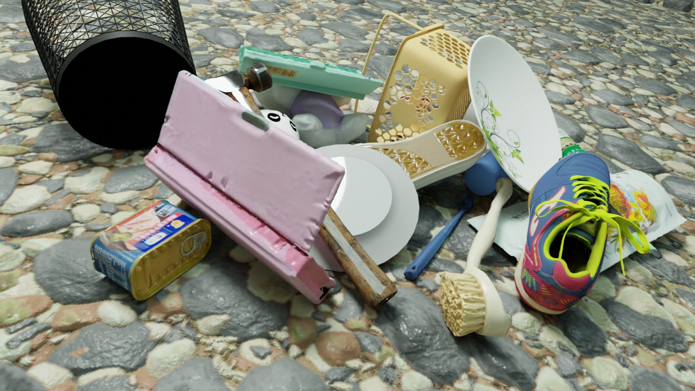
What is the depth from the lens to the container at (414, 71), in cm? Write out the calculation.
Edge pixels: (391, 12), (391, 141)
True size across the line of sight ≈ 19.0 cm
Apparent size = 141 − 12 = 129 px
Focal length ≈ 500 px
Distance from the camera = focal length × true size ÷ apparent size = 500 × 19.0 ÷ 129 = 73.6 cm
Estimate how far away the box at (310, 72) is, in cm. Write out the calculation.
Edge pixels: (239, 60), (375, 89)
True size across the line of sight ≈ 19.4 cm
Apparent size = √((375 − 239)² + (89 − 60)²) = 139 px
Distance from the camera = focal length × true size ÷ apparent size = 500 × 19.4 ÷ 139 = 69.8 cm
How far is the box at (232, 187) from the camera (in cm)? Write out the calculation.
Edge pixels: (157, 141), (335, 282)
True size across the line of sight ≈ 22.3 cm
Apparent size = √((335 − 157)² + (282 − 141)²) = 227 px
Distance from the camera = focal length × true size ÷ apparent size = 500 × 22.3 ÷ 227 = 49.1 cm
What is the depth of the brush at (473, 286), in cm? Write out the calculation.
Edge pixels: (500, 178), (499, 336)
True size across the line of sight ≈ 18.0 cm
Apparent size = √((500 − 499)² + (336 − 178)²) = 158 px
Distance from the camera = focal length × true size ÷ apparent size = 500 × 18.0 ÷ 158 = 57.0 cm
